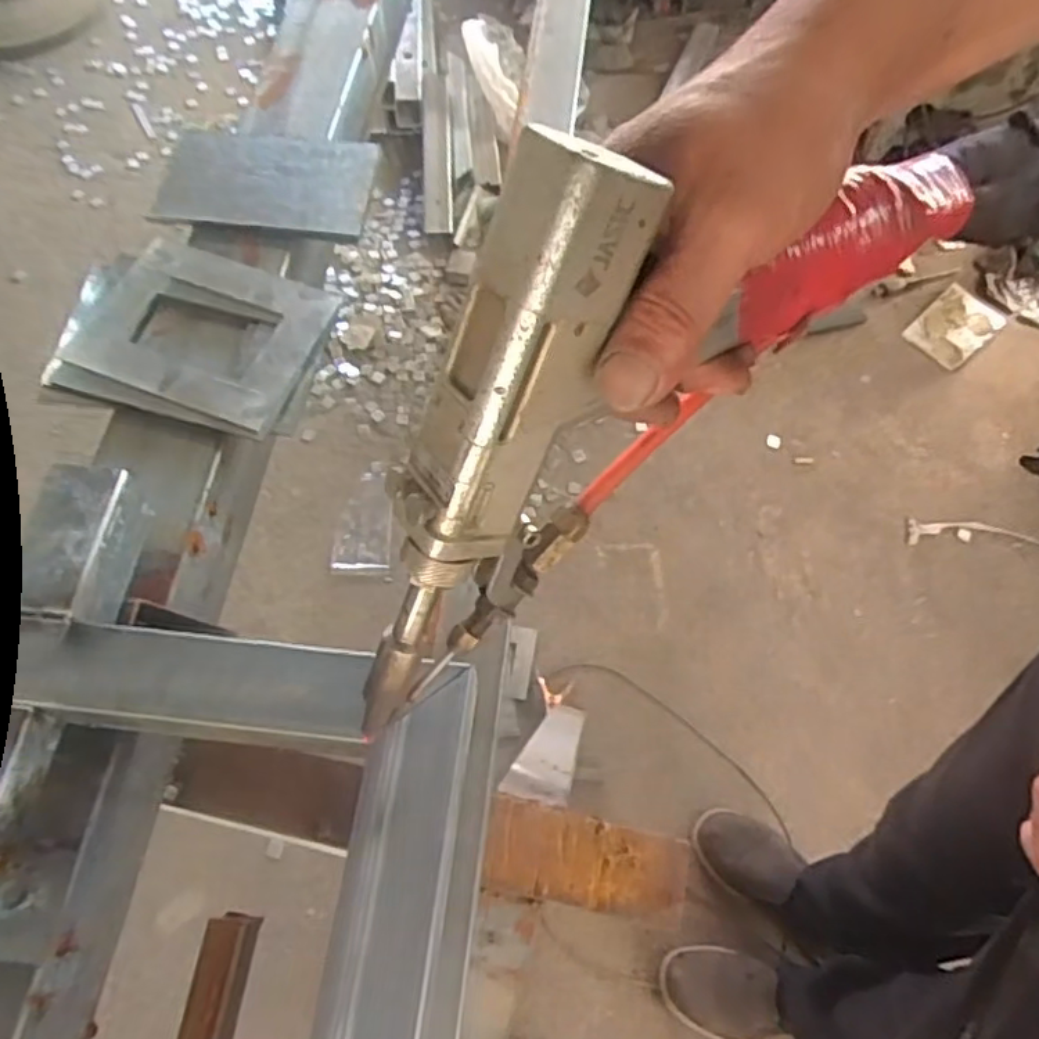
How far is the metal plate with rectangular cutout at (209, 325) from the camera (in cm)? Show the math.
Edges: (78, 298), (310, 375)
True size ≈ 16.4 cm
Size in the image = sqrt((310 - 78)^2 + (375 - 298)^2) = 244 px
Focal length ≈ 790 px
Distance from the camera = focal length * true size / size in the image = 790 * 16.4 / 244 = 53.1 cm
